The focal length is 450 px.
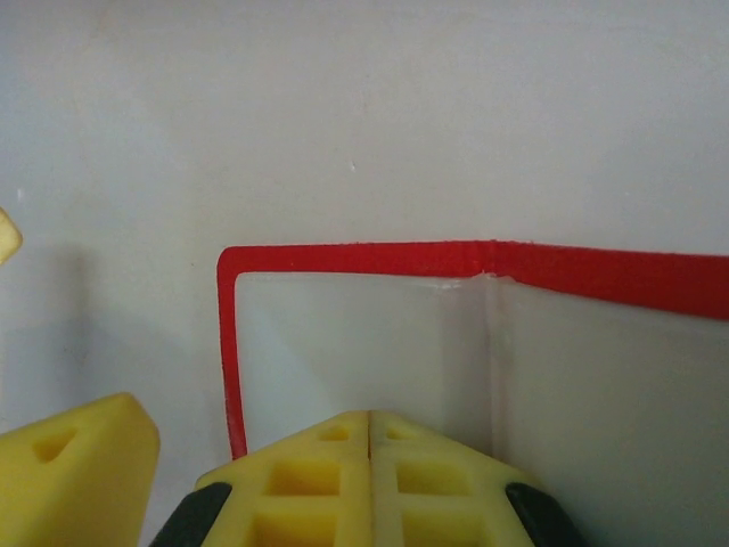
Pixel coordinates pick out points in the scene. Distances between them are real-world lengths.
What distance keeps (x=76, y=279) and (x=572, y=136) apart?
0.174m

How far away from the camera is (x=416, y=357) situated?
0.305 feet

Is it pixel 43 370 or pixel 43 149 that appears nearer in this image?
pixel 43 149

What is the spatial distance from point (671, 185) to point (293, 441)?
0.236 ft

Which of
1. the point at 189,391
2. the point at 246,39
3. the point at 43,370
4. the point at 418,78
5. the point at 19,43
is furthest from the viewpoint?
the point at 43,370

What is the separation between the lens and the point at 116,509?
0.221ft

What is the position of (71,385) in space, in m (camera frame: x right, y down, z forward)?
(-0.122, 0.047, 0.186)

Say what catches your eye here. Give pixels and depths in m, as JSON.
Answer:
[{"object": "wallet", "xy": [342, 342], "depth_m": 0.103}]

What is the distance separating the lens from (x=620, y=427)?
0.071 metres

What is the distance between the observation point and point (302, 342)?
110 mm

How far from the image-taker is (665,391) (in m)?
0.066

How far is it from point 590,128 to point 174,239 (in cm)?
11.1

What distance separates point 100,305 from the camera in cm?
16.2

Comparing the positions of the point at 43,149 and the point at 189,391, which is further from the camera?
the point at 43,149

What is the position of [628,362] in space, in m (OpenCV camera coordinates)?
(0.041, 0.014, 0.069)

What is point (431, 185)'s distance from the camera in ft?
0.281

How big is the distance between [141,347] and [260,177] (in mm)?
81

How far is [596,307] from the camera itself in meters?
0.070
